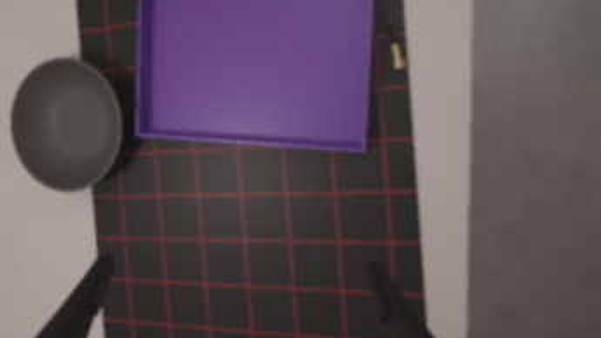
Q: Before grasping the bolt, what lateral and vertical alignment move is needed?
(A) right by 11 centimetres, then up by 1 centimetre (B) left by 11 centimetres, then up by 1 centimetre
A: (A) right by 11 centimetres, then up by 1 centimetre
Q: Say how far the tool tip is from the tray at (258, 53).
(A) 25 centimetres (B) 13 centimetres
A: (A) 25 centimetres
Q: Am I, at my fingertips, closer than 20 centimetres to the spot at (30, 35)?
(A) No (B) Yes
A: (A) No
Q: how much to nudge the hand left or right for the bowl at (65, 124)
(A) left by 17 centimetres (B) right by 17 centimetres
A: (A) left by 17 centimetres
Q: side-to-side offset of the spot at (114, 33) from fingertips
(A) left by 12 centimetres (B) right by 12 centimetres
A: (A) left by 12 centimetres
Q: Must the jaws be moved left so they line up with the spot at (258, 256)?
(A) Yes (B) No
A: (B) No
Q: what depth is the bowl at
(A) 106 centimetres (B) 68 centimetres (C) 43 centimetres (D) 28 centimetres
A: (C) 43 centimetres
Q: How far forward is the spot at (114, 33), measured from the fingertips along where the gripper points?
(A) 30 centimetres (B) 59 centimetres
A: (A) 30 centimetres
